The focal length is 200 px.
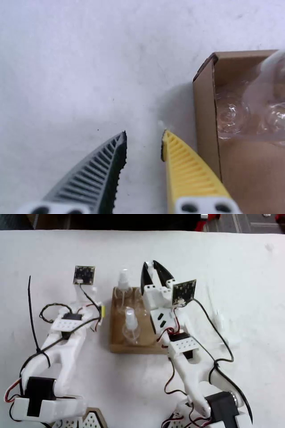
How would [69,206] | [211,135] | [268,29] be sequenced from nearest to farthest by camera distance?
1. [69,206]
2. [211,135]
3. [268,29]

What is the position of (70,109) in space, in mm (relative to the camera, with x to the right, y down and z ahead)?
(-51, 3, 153)

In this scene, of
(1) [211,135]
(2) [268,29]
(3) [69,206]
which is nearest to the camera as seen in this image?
(3) [69,206]

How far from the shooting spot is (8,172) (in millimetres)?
145

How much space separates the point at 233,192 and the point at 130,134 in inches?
3.33

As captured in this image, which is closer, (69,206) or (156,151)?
(69,206)

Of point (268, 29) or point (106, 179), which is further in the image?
point (268, 29)

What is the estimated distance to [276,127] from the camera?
153 millimetres

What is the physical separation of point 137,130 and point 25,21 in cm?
12.4

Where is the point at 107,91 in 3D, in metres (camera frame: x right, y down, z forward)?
(-0.024, -0.011, 0.156)

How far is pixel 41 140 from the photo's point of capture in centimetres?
14.9

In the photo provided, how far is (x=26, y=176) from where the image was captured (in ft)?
0.477

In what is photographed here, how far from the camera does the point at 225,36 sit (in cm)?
16.7

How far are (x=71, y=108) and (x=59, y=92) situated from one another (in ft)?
0.051

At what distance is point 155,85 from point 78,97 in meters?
0.060

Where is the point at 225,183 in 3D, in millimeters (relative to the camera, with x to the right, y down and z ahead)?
(62, 56, 146)

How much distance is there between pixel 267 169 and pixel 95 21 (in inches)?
6.82

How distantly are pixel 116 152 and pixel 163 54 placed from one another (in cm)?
9.1

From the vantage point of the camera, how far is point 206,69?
0.124 m

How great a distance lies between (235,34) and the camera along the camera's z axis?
0.551 feet

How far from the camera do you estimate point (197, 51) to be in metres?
0.164

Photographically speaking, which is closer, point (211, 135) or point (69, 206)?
point (69, 206)

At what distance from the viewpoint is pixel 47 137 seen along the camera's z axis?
14.9 cm
